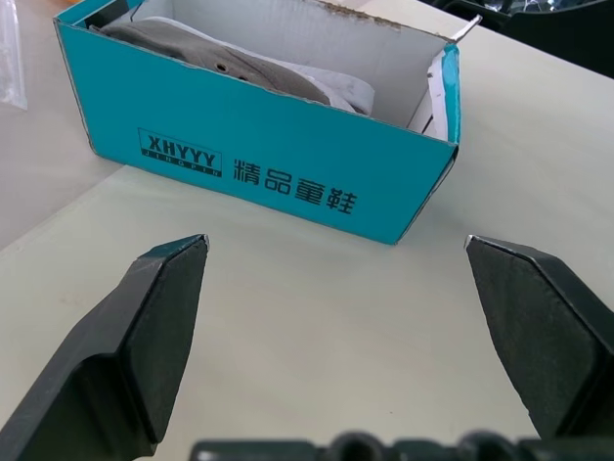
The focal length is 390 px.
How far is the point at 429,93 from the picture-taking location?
0.903 ft

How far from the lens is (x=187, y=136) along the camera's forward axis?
22.9cm

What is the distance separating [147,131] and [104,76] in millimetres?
37

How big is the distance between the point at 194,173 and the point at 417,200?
142 millimetres

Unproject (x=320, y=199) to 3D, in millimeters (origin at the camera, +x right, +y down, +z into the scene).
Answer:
(8, -19, 238)

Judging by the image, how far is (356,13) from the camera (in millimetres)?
289

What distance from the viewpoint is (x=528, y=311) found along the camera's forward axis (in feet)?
0.250

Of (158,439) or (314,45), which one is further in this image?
(314,45)

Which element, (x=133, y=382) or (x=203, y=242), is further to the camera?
(x=203, y=242)

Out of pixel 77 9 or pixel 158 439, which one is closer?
pixel 158 439

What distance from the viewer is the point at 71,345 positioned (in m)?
0.060

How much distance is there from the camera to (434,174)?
201 millimetres

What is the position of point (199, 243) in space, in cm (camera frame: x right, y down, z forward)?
(-2.7, 0.3, 9.7)

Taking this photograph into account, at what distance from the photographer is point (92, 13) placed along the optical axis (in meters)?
0.213

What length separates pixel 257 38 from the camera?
0.314 metres

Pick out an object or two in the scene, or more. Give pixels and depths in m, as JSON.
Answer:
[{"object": "box", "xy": [268, 169], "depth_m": 0.232}]

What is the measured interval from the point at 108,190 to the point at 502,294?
0.820 feet

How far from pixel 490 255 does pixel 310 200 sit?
157 mm
